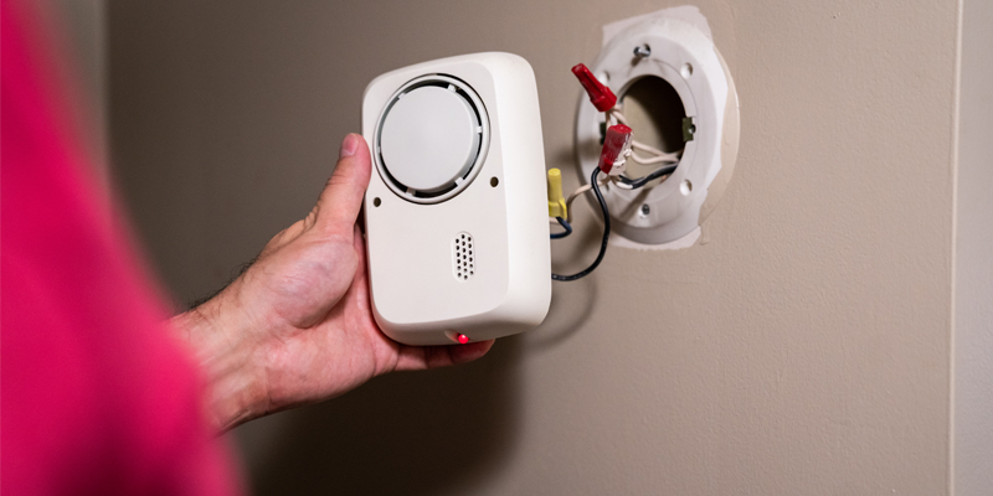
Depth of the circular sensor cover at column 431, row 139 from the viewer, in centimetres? The circular sensor cover at column 431, row 139 sits about 42.7 centimetres away.
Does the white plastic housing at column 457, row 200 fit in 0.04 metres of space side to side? No.
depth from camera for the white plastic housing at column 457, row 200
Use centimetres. Estimated at 42.2 centimetres.
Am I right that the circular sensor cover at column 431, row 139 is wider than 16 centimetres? No.
